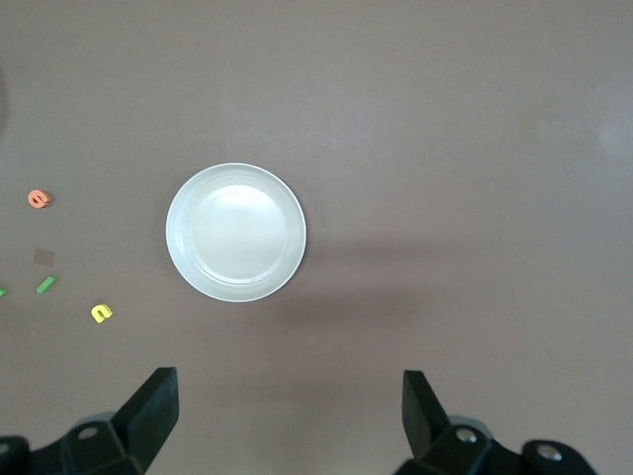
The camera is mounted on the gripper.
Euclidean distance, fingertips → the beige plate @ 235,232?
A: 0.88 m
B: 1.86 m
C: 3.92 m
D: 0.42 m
D
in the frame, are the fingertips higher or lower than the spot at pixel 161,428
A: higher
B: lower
A
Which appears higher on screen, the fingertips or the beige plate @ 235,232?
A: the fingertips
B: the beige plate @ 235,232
B
